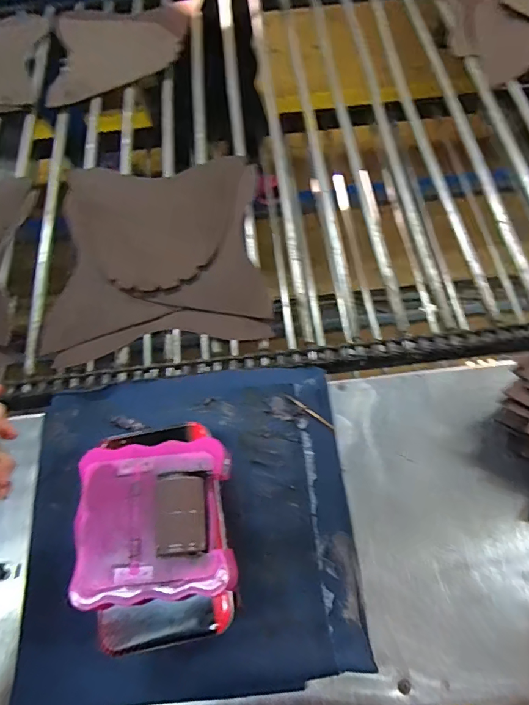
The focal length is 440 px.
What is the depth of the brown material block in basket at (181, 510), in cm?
31.6
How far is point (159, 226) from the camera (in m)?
0.598
